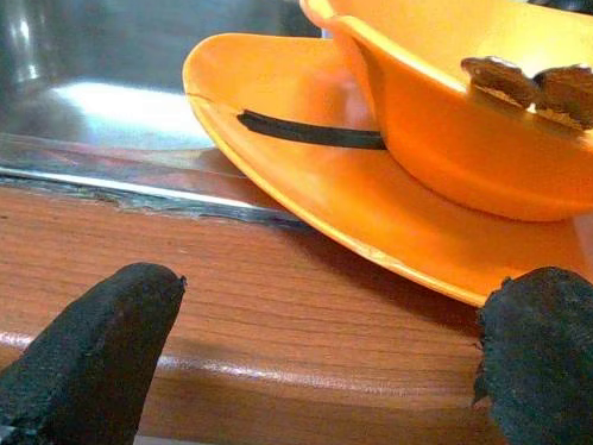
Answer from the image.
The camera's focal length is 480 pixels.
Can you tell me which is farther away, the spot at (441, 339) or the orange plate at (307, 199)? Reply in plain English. Checking the spot at (441, 339) against the orange plate at (307, 199), the farther from the camera turns out to be the orange plate at (307, 199).
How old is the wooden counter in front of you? Can't tell from the photo.
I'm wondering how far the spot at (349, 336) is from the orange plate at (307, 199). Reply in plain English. The direct distance between the orange plate at (307, 199) and the spot at (349, 336) works out to 1.9 in.
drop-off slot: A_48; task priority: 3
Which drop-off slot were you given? The drop-off slot is A_48.
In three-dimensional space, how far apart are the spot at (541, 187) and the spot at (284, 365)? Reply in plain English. In the real scene, the spot at (541, 187) and the spot at (284, 365) are separated by 3.6 in, point to point.
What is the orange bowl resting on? An orange plate.
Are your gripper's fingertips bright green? No, they're dark.
